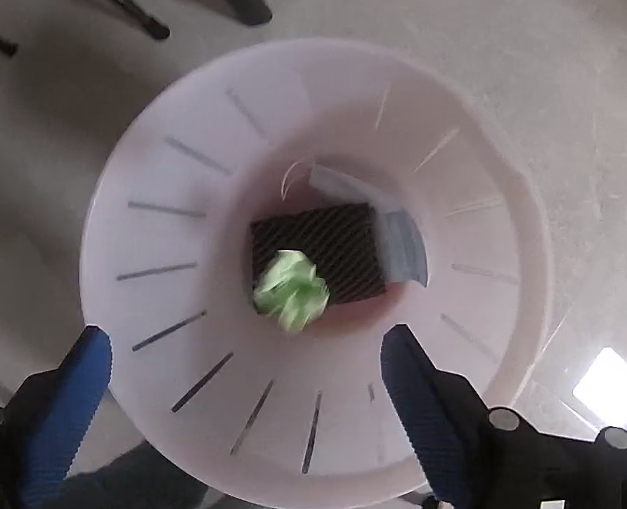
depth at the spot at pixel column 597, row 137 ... 666 millimeters
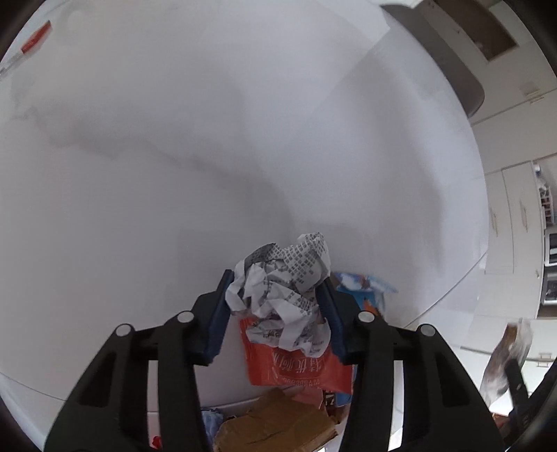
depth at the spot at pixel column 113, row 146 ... 109 millimeters
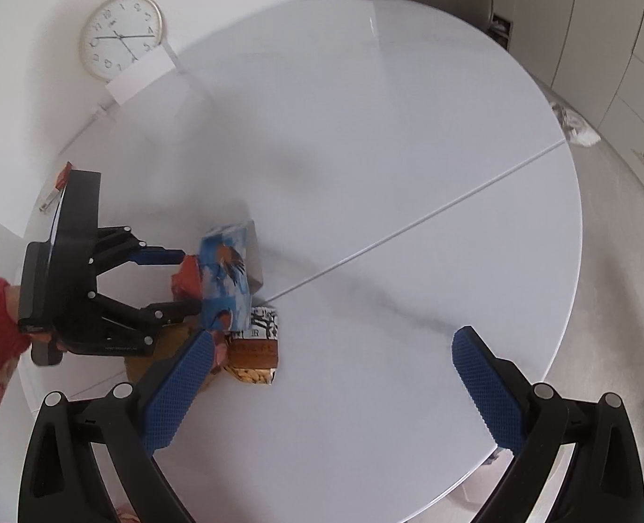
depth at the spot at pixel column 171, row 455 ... 224 millimeters
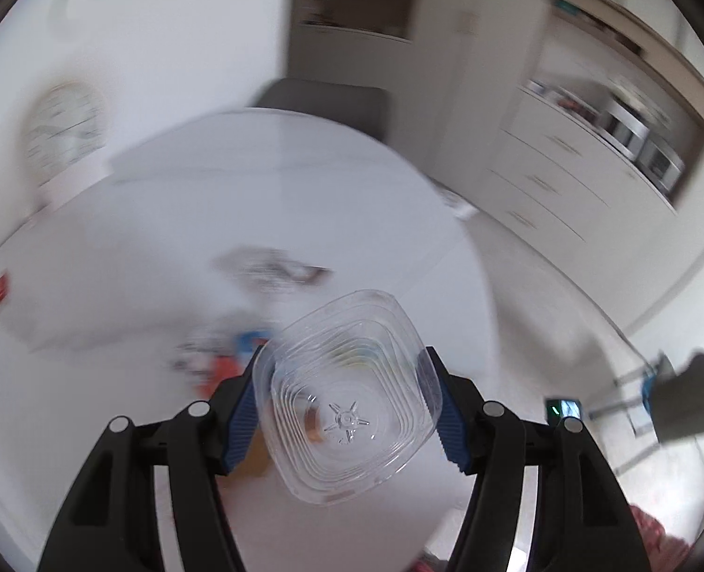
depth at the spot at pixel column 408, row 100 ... 1705 millimeters
